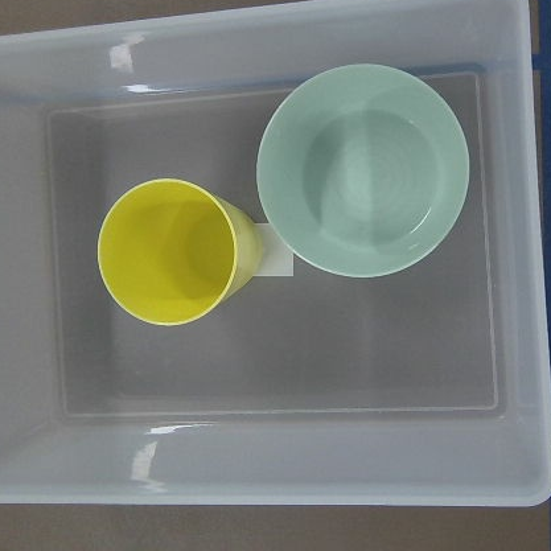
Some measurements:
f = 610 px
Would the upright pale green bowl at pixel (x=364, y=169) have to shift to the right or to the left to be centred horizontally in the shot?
left
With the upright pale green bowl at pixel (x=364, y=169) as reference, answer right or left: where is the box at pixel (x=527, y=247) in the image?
right
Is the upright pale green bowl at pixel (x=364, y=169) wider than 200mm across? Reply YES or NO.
NO
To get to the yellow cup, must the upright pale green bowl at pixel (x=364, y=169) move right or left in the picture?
left
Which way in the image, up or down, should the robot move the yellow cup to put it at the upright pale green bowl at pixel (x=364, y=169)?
up
